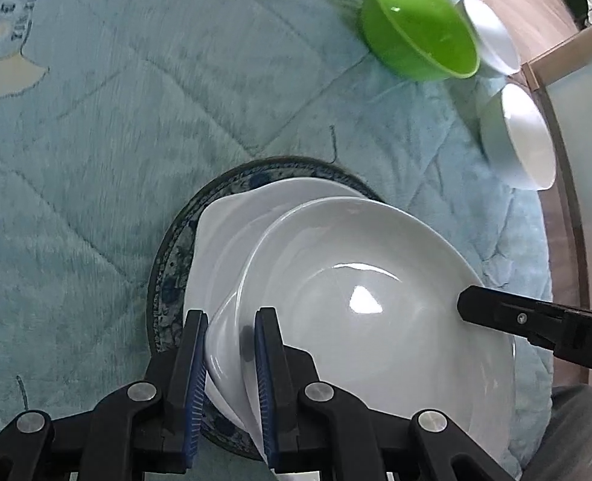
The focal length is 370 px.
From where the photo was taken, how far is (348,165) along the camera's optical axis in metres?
0.254

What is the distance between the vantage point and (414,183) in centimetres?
28.3

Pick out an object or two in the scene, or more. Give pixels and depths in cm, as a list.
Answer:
- green bowl [418,24]: 30.7 cm
- light-blue quilted tablecloth [113,76]: 18.8 cm
- smaller white plate [234,215]: 17.7 cm
- blue-patterned plate [173,251]: 17.8 cm

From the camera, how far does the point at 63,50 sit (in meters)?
0.174

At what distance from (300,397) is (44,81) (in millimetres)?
216

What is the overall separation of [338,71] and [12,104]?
0.233 metres

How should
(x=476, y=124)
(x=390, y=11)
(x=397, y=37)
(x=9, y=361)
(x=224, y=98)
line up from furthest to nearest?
(x=476, y=124) → (x=390, y=11) → (x=397, y=37) → (x=224, y=98) → (x=9, y=361)

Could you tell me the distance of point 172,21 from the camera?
8.29 inches

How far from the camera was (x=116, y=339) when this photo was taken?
0.169 metres

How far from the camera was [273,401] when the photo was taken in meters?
0.079

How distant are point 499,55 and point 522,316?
33.5 cm

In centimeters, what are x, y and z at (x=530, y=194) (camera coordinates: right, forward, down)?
(28.4, 37.7, -4.9)

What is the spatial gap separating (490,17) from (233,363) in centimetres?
45.4

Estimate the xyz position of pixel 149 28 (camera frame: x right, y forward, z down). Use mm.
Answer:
(-92, 203, -141)

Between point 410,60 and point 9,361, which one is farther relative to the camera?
point 410,60

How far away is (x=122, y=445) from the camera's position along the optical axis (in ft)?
0.189

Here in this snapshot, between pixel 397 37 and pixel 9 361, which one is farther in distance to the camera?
pixel 397 37

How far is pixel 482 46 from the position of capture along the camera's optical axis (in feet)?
1.006
